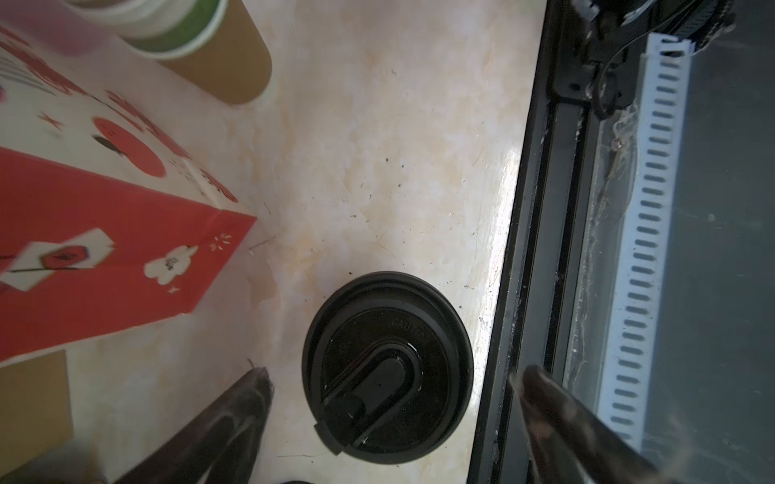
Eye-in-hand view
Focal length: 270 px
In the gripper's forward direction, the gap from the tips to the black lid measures 2.7 cm.
